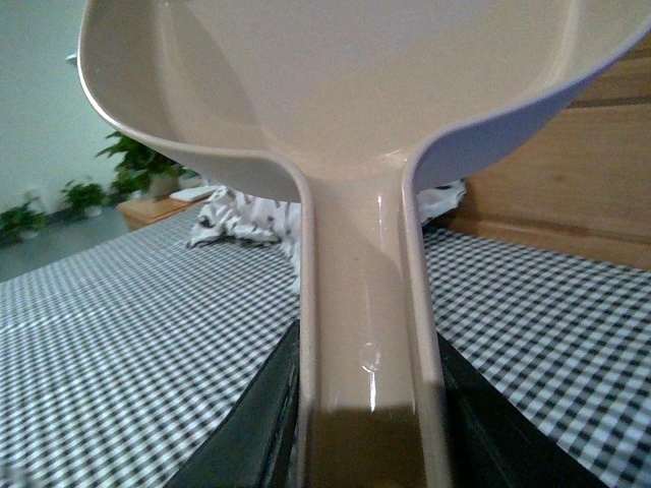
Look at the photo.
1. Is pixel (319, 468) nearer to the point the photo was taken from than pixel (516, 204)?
Yes.
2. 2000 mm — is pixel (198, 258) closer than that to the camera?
Yes.
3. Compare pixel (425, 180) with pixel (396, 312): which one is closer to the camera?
Pixel (396, 312).
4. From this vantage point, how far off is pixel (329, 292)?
Approximately 97 mm.
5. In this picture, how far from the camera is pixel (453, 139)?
Approximately 99 mm.
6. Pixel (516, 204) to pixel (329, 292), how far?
Approximately 761 mm.
